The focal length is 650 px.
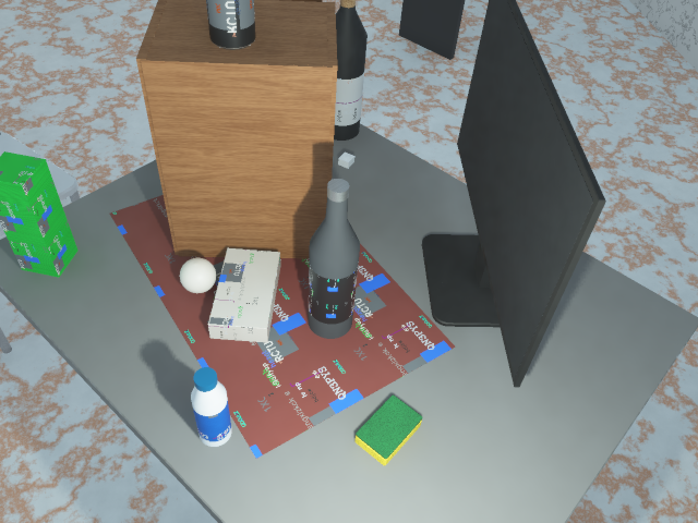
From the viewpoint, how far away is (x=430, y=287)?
115.5 centimetres

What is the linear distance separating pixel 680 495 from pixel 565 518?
1.245 meters

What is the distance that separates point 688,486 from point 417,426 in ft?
4.525

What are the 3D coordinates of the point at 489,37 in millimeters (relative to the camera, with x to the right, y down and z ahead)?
(236, -378, 1088)

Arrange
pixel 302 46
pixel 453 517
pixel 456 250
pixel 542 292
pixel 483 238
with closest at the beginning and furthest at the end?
pixel 542 292 → pixel 453 517 → pixel 302 46 → pixel 483 238 → pixel 456 250

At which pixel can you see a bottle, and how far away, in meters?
[211, 408], 0.858 meters

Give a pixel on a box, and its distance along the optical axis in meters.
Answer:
(245, 295), 1.078 meters

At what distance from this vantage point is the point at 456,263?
1200mm

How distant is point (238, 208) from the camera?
1.102 metres

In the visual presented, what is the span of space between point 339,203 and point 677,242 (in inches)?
87.02

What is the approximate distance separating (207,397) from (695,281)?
2.238m

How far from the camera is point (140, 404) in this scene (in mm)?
972

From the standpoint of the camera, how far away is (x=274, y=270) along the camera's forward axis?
44.10 inches

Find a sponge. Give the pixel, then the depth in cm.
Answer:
(388, 429), 93.8 cm

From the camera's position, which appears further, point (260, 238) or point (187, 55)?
point (260, 238)

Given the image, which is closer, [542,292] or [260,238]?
[542,292]

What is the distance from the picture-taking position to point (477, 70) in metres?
1.164

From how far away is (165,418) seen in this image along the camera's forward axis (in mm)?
958

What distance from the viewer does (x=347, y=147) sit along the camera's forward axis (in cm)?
143.8

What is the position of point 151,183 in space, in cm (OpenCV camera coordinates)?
(-40.4, -15.9, 131.7)
